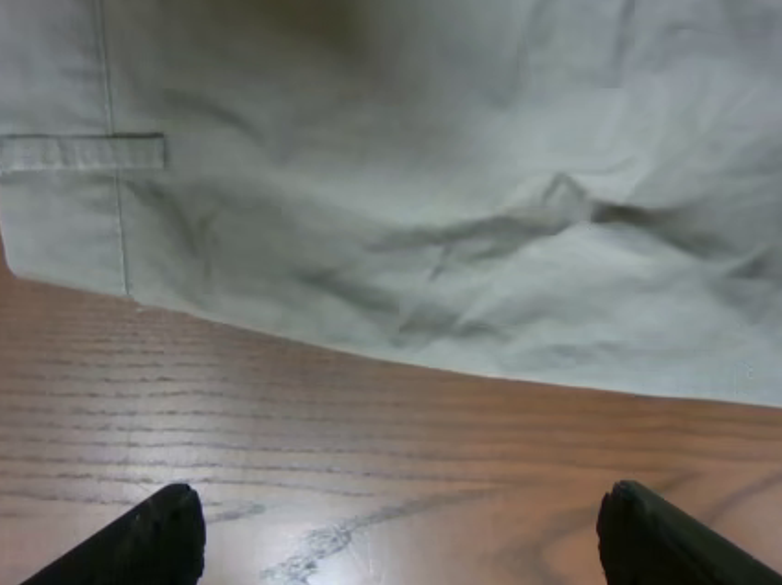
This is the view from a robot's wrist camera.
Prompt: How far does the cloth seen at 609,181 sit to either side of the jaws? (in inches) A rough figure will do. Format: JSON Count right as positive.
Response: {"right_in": 4}

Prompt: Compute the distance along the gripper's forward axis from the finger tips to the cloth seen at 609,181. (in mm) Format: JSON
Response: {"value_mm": 200}

